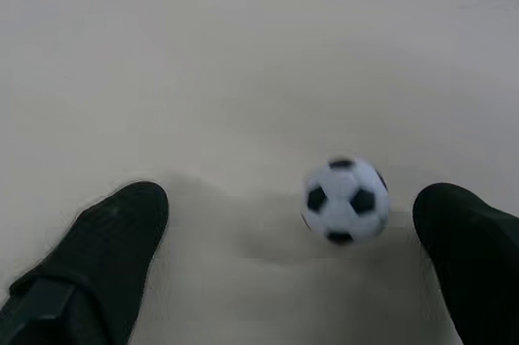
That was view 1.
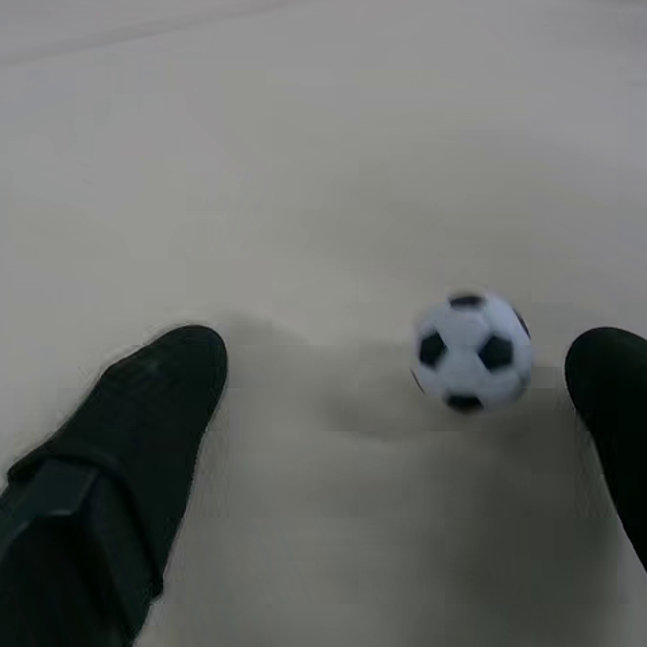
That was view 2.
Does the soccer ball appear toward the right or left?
right

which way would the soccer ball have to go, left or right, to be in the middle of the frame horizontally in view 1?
left

